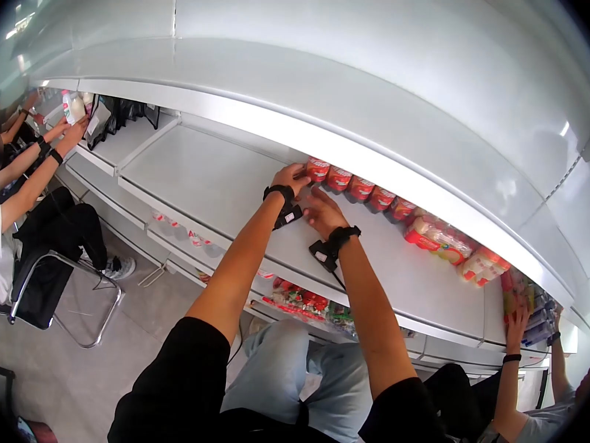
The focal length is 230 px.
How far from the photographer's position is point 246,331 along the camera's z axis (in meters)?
1.03

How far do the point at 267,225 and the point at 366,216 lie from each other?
1.044ft

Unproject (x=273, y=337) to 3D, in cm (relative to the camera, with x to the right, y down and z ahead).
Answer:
(-5.5, 31.2, 54.9)

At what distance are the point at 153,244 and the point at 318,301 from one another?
2.848ft

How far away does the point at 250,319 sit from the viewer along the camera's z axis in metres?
1.05

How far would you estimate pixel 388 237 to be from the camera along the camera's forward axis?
1.935ft

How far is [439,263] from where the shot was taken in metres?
0.55

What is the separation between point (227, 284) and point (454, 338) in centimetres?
58.5

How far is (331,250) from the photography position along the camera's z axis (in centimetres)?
46.3

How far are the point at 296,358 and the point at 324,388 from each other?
17.2 centimetres

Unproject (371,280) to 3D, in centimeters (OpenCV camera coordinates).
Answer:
(13.4, 10.4, 37.2)

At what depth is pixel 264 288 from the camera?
0.73m

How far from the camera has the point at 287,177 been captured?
0.53 meters

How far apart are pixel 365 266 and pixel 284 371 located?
350mm

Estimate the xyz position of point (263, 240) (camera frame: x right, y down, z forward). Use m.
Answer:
(-0.055, 0.033, 0.395)

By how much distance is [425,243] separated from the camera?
546mm

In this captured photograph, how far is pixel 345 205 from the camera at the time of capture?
615 mm
